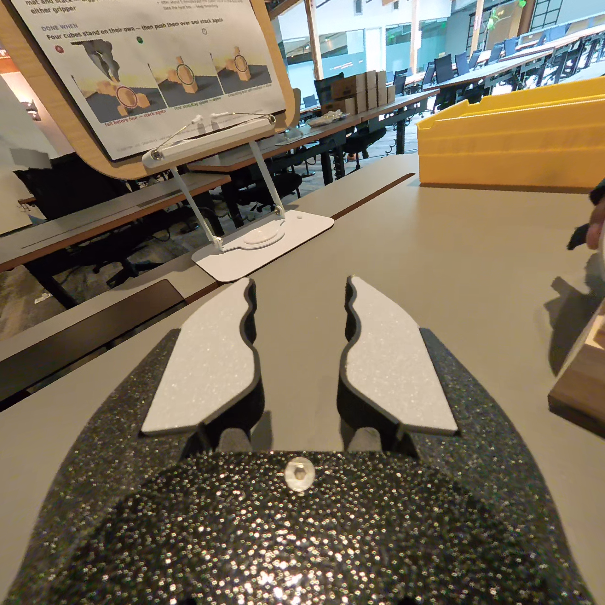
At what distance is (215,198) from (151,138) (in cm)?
371.3

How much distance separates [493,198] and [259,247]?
37.0cm

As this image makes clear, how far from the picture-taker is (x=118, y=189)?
2659mm

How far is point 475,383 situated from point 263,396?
0.063 m

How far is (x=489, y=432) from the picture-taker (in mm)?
62

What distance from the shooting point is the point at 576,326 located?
0.635 ft

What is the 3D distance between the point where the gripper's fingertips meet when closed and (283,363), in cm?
10.6

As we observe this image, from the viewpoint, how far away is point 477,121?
0.382 metres

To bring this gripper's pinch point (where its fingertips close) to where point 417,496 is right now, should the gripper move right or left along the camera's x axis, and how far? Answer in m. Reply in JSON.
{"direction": "right", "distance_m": 0.021}

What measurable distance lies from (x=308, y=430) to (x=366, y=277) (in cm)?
18.7

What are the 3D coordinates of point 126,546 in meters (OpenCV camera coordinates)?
(-0.028, 0.039, 0.041)

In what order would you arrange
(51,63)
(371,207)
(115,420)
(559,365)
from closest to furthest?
(115,420), (559,365), (51,63), (371,207)

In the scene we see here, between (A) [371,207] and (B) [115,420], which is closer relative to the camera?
(B) [115,420]

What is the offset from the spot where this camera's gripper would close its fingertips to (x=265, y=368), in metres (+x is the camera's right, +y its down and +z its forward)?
(-0.033, 0.069, 0.082)

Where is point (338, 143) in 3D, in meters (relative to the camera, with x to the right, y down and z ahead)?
(0.282, -1.242, 1.983)

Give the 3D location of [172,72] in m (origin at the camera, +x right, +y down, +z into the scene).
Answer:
(-0.172, -0.304, 0.336)

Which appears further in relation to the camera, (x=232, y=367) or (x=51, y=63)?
(x=51, y=63)

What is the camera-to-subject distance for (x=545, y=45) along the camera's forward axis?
4127 mm

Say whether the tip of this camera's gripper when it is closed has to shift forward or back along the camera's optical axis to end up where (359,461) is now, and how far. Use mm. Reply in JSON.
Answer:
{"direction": "back", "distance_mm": 92}

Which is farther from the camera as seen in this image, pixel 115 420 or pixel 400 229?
pixel 400 229

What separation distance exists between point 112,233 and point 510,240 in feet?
6.597

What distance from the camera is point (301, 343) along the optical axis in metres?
0.241

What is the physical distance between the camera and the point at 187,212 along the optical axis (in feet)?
4.871

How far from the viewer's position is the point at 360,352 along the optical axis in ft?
0.274

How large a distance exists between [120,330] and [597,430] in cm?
43.7

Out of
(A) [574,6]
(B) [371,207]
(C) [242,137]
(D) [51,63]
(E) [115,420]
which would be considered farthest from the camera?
(A) [574,6]

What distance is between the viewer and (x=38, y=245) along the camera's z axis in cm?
117.7
